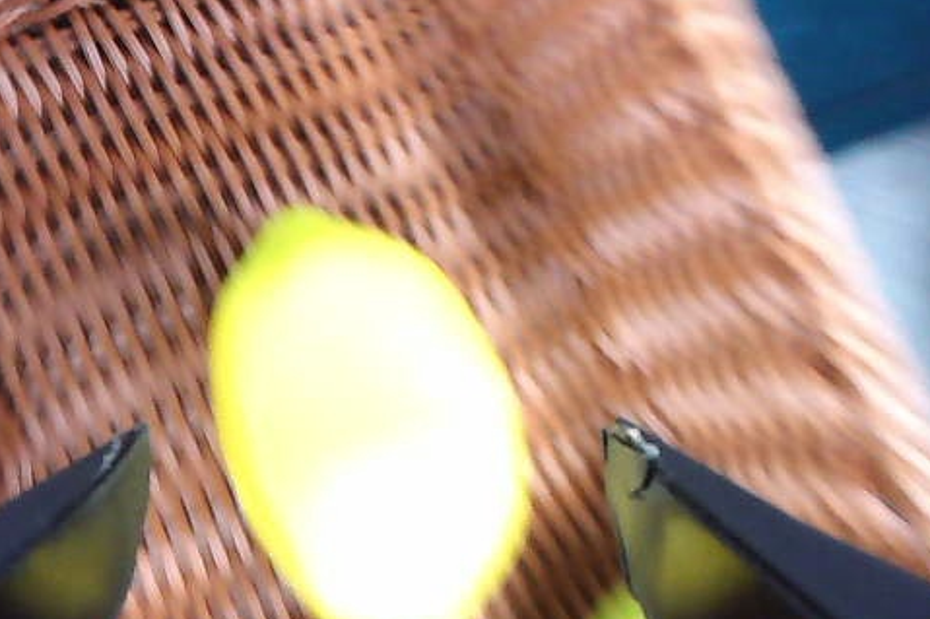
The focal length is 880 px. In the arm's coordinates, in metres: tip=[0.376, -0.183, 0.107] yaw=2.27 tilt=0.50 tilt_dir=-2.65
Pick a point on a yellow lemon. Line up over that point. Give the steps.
Yellow lemon: pixel (373, 431)
Where the gripper would land: (367, 466)
Gap right in the image ≈ 0.001 m
Gap up in the image ≈ 0.006 m
Image right, in the arm's axes = (cos(yaw), sin(yaw)) = (cos(2.27), sin(2.27)) = (-0.644, 0.765)
Image up, in the arm's axes = (-sin(yaw), cos(yaw)) = (-0.765, -0.644)
Move = gap right · image right + gap up · image up = 0.001 · (-0.644, 0.765) + 0.006 · (-0.765, -0.644) = (-0.005, -0.003) m
New position = tip + move = (0.376, -0.183) + (-0.005, -0.003) = (0.371, -0.186) m
Length of the move = √((-0.005)² + (-0.003)²) = 0.006 m
Lined up already (within 0.02 m)? 0.006 < 0.02, so yes
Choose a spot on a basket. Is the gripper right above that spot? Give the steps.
Basket: pixel (132, 99)
Where the gripper would land: (367, 466)
Gap right in the image ≈ -0.051 m
Gap up in the image ≈ 0.082 m
Image right, in the arm's axes = (cos(yaw), sin(yaw)) = (cos(2.27), sin(2.27)) = (-0.644, 0.765)
Image up, in the arm's axes = (-sin(yaw), cos(yaw)) = (-0.765, -0.644)
Move = gap right · image right + gap up · image up = -0.051 · (-0.644, 0.765) + 0.082 · (-0.765, -0.644) = (-0.030, -0.092) m
New position = tip + move = (0.376, -0.183) + (-0.030, -0.092) = (0.346, -0.275) m
Length of the move = √((-0.030)² + (-0.092)²) = 0.097 m
Lined up (within 0.02 m)? 0.097 ≥ 0.02, so no
